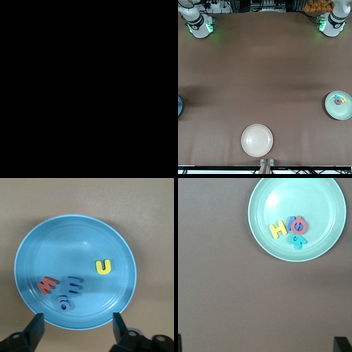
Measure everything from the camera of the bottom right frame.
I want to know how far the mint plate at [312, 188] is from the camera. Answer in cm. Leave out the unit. 52.5
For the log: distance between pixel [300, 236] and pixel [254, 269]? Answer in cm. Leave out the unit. 12.9
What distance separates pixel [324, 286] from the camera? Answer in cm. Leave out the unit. 57.4
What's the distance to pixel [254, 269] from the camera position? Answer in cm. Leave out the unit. 58.1
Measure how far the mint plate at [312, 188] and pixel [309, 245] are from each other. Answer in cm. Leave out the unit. 11.9
